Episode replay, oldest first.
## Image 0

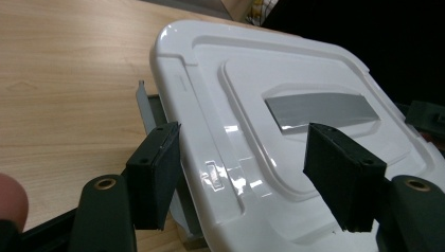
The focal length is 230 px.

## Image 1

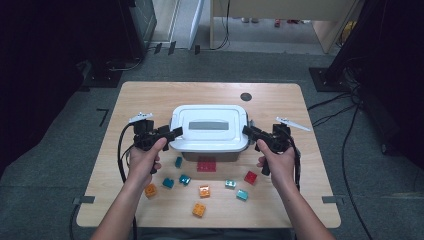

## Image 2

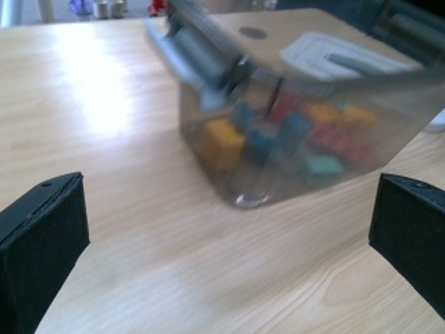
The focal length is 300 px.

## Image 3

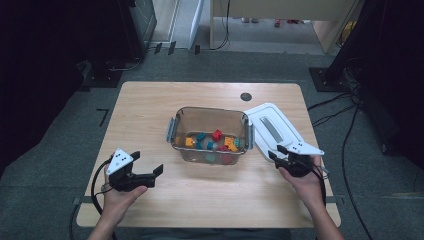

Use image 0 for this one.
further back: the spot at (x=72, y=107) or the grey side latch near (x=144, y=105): The spot at (x=72, y=107).
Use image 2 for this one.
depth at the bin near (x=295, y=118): 17.1 centimetres.
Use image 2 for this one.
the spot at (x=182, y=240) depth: 21.9 centimetres.
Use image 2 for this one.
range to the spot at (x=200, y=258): 21.2 centimetres.
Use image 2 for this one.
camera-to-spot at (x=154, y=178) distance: 25.3 centimetres.
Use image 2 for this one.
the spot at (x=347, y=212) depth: 27.3 centimetres.
